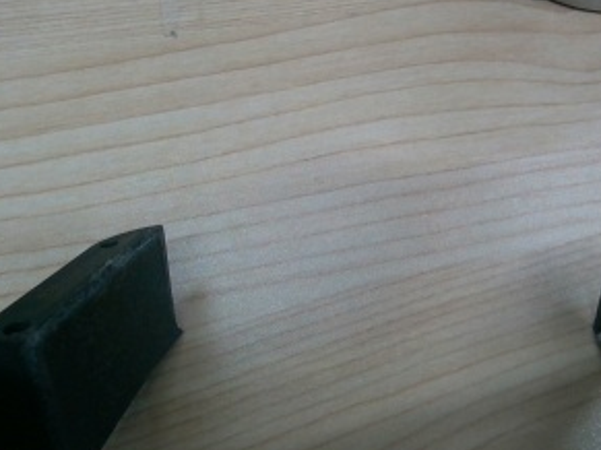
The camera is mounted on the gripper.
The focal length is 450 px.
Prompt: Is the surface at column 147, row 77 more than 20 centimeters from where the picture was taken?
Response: no

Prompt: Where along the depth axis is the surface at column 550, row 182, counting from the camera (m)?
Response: Maybe 0.109 meters.

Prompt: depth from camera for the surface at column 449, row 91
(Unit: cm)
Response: Roughly 12.4 centimeters from the viewpoint.

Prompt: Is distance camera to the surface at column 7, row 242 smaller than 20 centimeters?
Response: yes

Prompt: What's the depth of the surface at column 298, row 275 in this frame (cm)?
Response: Maybe 10.4 centimeters.

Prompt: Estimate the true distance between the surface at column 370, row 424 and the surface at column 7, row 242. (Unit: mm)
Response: I get 94 millimeters.

